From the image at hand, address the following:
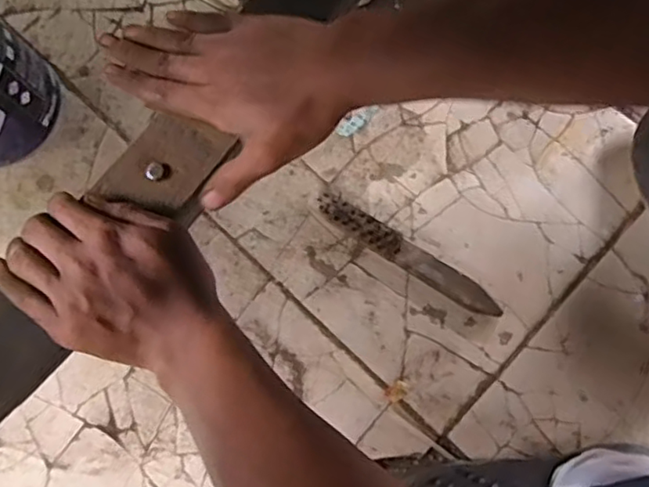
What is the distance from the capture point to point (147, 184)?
1.444 feet

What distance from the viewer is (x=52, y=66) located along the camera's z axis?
0.72m

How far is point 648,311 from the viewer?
2.050 feet

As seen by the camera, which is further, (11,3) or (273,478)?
(11,3)

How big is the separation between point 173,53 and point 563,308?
45.2 cm

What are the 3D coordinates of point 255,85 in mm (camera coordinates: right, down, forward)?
(-45, -104, 402)

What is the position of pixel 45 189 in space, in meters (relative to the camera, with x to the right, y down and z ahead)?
(-0.316, -0.061, 0.699)

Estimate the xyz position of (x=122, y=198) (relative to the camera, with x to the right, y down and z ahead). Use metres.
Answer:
(-0.143, -0.032, 0.436)

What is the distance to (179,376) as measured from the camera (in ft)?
1.23

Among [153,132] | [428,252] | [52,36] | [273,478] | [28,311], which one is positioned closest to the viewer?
[273,478]

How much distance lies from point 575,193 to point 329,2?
13.94 inches

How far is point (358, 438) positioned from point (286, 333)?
13.1 centimetres

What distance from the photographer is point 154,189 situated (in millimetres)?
439

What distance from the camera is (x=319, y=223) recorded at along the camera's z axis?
68.0 cm

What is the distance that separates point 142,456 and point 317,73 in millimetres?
457

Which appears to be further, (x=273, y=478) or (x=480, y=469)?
(x=480, y=469)

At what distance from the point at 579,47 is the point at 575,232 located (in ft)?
1.25

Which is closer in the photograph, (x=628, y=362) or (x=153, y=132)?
(x=153, y=132)

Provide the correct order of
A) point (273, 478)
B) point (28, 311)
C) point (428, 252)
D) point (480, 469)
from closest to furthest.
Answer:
point (273, 478)
point (28, 311)
point (480, 469)
point (428, 252)

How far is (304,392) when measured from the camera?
646mm

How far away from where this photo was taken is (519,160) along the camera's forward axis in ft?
2.21

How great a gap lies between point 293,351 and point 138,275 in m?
0.29

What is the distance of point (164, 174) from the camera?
44.3 centimetres
